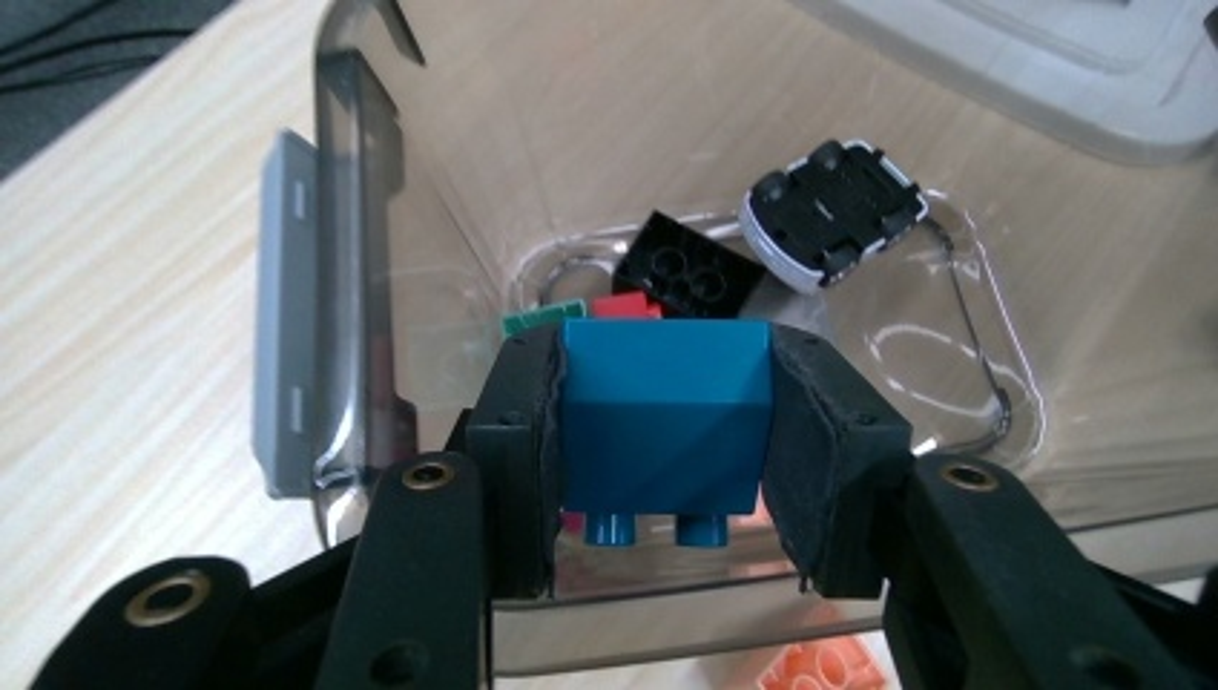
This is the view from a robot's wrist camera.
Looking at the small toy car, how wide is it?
Approximately 4.0 cm.
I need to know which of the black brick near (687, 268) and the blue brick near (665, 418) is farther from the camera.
That's the black brick.
